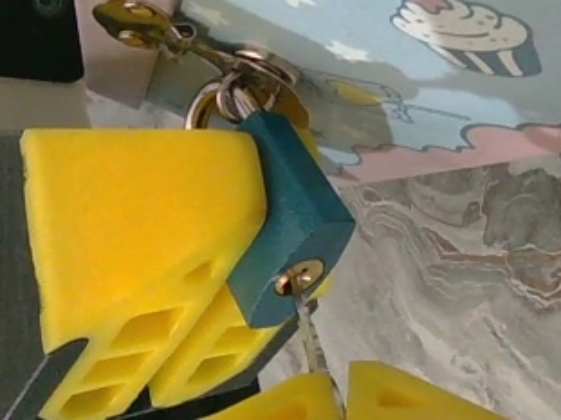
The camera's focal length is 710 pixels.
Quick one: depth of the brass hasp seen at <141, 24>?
I'd estimate 11.2 cm.
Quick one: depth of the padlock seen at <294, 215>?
I'd estimate 10.3 cm.
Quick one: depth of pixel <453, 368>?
I'd estimate 22.4 cm.
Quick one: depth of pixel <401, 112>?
I'd estimate 10.8 cm.
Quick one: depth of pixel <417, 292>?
I'd estimate 24.4 cm.
